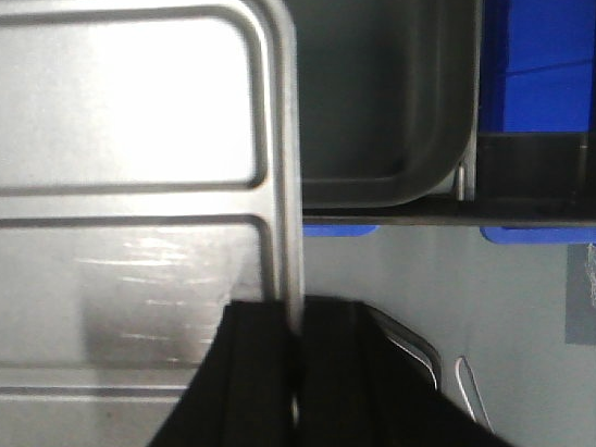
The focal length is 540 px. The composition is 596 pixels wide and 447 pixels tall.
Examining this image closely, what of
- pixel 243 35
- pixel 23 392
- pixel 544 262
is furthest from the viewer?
pixel 544 262

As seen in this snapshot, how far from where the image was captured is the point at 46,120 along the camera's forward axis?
12.1cm

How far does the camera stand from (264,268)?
0.415 ft

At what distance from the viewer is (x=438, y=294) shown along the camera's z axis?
1024 millimetres

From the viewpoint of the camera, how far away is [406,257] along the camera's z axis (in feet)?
3.310

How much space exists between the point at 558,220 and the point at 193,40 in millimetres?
178

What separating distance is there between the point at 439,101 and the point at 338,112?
4.7 centimetres

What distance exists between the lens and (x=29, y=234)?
0.130m

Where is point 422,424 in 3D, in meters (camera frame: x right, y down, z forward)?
(0.017, 0.027, 0.074)

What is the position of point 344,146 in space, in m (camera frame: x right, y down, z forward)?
(0.022, -0.037, 0.259)

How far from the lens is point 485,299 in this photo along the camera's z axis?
102.1 centimetres

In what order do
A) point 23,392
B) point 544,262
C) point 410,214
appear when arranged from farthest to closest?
point 544,262 → point 410,214 → point 23,392

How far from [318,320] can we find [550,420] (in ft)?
3.578

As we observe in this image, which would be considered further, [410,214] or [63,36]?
[410,214]

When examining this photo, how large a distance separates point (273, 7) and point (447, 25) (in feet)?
0.481

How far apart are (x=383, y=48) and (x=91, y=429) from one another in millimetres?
198

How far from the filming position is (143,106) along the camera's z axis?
12.0cm

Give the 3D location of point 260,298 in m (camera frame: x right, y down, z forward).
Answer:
(-0.009, 0.018, 0.129)

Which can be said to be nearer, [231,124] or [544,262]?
[231,124]

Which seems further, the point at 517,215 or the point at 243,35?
the point at 517,215

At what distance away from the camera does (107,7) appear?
0.115 m

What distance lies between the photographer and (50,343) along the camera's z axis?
0.451ft

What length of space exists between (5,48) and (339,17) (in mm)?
167
